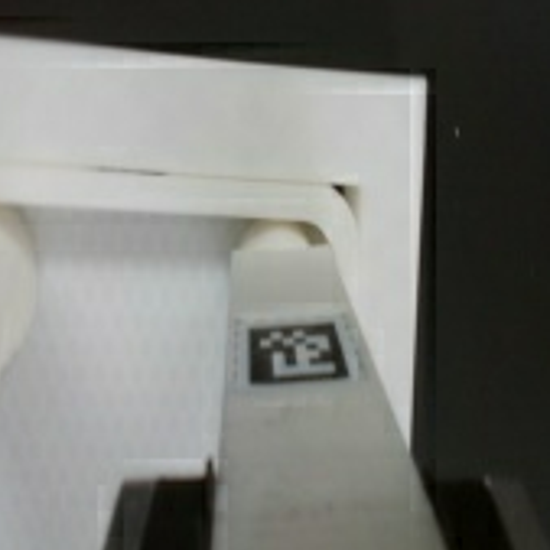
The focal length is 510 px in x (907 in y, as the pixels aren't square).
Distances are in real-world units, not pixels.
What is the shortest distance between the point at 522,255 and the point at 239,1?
123 mm

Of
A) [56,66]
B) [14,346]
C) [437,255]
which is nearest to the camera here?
[56,66]

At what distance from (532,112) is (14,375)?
0.658 ft

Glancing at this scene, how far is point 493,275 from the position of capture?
201 mm

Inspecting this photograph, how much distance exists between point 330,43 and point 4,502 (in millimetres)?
154

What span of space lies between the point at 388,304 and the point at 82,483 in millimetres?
119

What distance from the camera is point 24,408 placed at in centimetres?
19.1

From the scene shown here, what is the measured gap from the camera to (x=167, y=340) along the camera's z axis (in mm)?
193

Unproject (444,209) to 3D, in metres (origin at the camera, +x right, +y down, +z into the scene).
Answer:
(0.065, -0.014, 0.197)

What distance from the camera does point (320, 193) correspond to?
0.165m

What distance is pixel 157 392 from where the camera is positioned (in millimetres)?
195

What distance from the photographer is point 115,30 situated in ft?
0.592

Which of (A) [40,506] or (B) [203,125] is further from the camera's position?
(A) [40,506]

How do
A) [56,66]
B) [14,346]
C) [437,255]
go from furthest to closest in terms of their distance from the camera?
[437,255] > [14,346] > [56,66]

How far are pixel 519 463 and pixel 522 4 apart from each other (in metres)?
0.103

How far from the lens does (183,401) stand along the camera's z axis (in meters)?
0.197

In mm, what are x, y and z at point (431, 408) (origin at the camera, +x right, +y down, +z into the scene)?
(63, 30, 206)

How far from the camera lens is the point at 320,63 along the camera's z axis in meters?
0.187

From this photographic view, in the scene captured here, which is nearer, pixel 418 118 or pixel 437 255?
pixel 418 118

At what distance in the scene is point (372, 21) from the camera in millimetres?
186

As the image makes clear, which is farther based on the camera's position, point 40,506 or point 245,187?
point 40,506

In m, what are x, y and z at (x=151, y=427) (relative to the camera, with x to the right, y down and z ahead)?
(-0.047, 0.032, 0.197)

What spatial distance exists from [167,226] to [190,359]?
0.030 m
